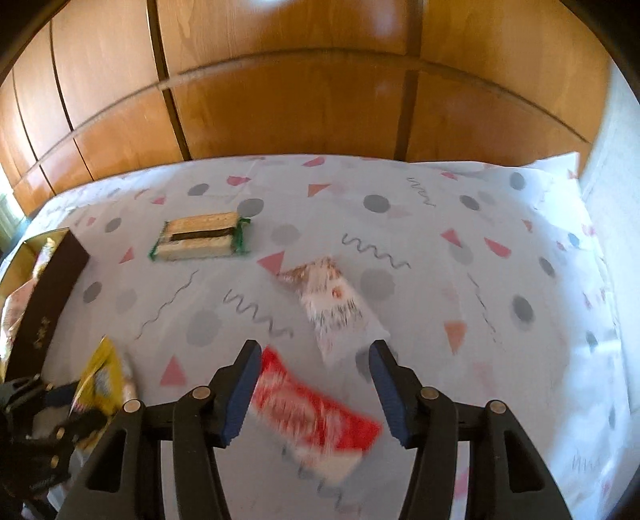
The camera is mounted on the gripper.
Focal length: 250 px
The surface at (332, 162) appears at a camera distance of 32 cm.
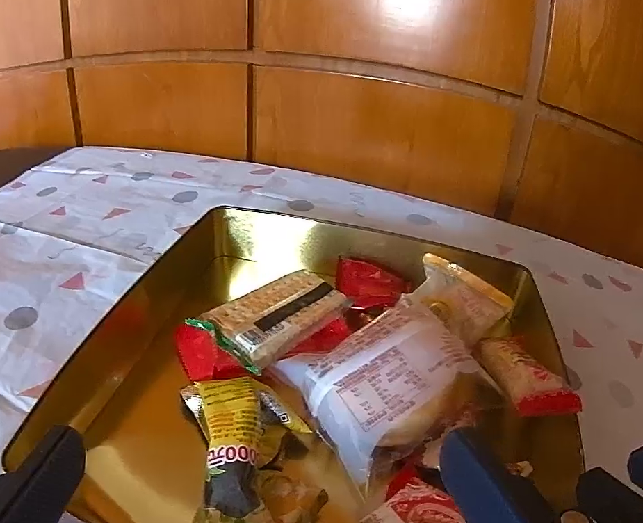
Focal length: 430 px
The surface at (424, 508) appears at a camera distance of 18 cm.
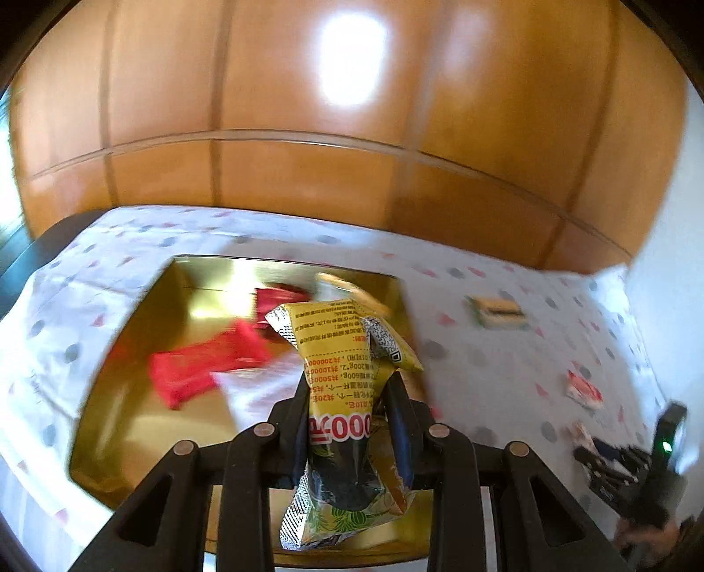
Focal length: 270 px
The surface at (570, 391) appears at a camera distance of 28 cm.
